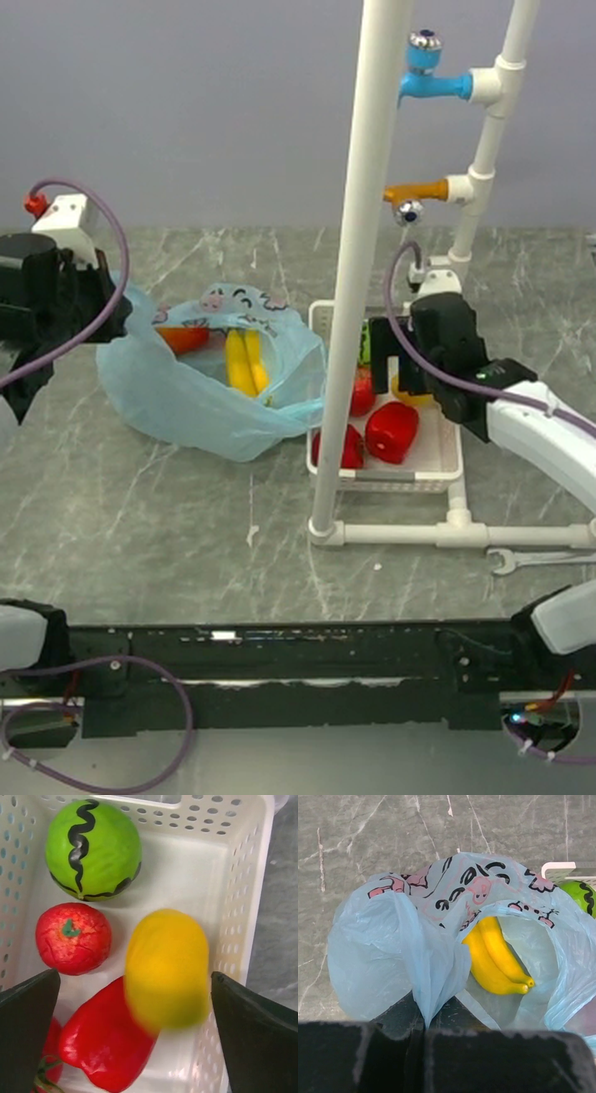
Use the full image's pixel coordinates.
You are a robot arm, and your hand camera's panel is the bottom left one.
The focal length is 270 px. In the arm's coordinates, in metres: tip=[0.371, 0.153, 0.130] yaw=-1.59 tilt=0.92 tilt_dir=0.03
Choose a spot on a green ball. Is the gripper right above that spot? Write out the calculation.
Green ball: pixel (92, 847)
Spot straight below the gripper: (138, 972)
Error right in the image ~ -0.034 m
Error up in the image ~ 0.089 m
Image right, in the arm's axes = (cos(yaw), sin(yaw)) = (cos(-1.59), sin(-1.59)) = (-0.019, -1.000)
Image up, in the arm's axes = (-sin(yaw), cos(yaw)) = (1.000, -0.019)
Move = error right * image right + error up * image up = -0.034 * (-0.019, -1.000) + 0.089 * (1.000, -0.019) = (0.090, 0.032) m
New position = tip + move = (0.371, 0.153) + (0.090, 0.032) = (0.461, 0.185) m
Distance to move = sqrt(0.090**2 + 0.032**2) = 0.096 m
Lined up (within 0.02 m)? 0.096 >= 0.02, so no
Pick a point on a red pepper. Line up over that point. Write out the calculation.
Red pepper: pixel (108, 1040)
Spot straight below the gripper: (138, 972)
Error right in the image ~ -0.023 m
Error up in the image ~ -0.050 m
Image right, in the arm's axes = (cos(yaw), sin(yaw)) = (cos(-1.59), sin(-1.59)) = (-0.019, -1.000)
Image up, in the arm's axes = (-sin(yaw), cos(yaw)) = (1.000, -0.019)
Move = error right * image right + error up * image up = -0.023 * (-0.019, -1.000) + (-0.050) * (1.000, -0.019) = (-0.050, 0.024) m
New position = tip + move = (0.371, 0.153) + (-0.050, 0.024) = (0.321, 0.177) m
Distance to move = sqrt((-0.050)**2 + 0.024**2) = 0.055 m
Lined up already (within 0.02 m)? 0.055 >= 0.02, so no
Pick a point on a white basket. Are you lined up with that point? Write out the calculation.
White basket: pixel (242, 907)
Spot straight below the gripper: (138, 972)
Error right in the image ~ 0.076 m
Error up in the image ~ 0.048 m
Image right, in the arm's axes = (cos(yaw), sin(yaw)) = (cos(-1.59), sin(-1.59)) = (-0.019, -1.000)
Image up, in the arm's axes = (-sin(yaw), cos(yaw)) = (1.000, -0.019)
Move = error right * image right + error up * image up = 0.076 * (-0.019, -1.000) + 0.048 * (1.000, -0.019) = (0.047, -0.077) m
New position = tip + move = (0.371, 0.153) + (0.047, -0.077) = (0.418, 0.076) m
Distance to move = sqrt(0.047**2 + (-0.077)**2) = 0.090 m
Lined up (within 0.02 m)? 0.090 >= 0.02, so no
